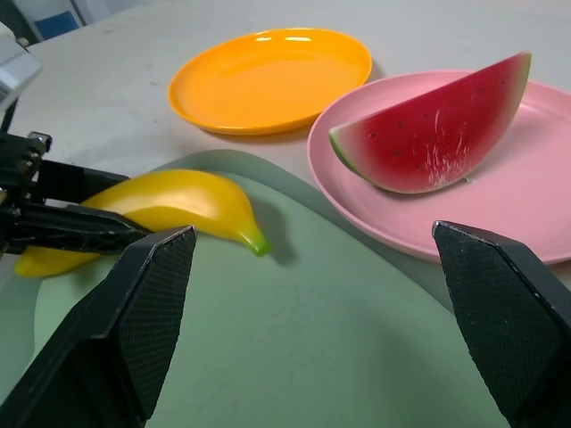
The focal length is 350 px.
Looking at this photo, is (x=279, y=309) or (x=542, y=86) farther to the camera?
(x=542, y=86)

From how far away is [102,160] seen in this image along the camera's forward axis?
1.101ft

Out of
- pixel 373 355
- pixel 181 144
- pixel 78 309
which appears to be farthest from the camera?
pixel 181 144

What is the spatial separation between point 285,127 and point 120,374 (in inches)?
10.24

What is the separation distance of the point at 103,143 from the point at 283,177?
0.683 feet

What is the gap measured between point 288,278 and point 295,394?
0.065 metres

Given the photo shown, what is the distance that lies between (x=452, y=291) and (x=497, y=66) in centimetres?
18.1

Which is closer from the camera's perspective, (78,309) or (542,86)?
(78,309)

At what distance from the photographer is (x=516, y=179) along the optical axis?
0.750ft

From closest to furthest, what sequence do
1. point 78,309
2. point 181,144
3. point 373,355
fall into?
1. point 78,309
2. point 373,355
3. point 181,144

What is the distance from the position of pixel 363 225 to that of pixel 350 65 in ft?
0.807

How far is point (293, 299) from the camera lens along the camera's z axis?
0.656 ft

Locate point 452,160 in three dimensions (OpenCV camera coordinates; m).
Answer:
(0.110, -0.034, 0.223)

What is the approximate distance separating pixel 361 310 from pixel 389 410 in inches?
1.97

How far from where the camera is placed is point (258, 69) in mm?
408

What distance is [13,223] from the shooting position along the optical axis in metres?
0.182

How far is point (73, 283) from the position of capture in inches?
8.96

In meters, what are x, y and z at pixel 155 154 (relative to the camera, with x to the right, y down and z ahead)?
(-0.117, -0.055, 0.327)

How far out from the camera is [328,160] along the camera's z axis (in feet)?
0.805

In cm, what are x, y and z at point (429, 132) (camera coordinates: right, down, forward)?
(9.0, -5.0, 21.3)

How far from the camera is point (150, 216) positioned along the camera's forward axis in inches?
8.81

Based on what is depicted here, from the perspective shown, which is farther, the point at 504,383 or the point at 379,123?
the point at 379,123

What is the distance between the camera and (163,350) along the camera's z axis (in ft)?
0.255
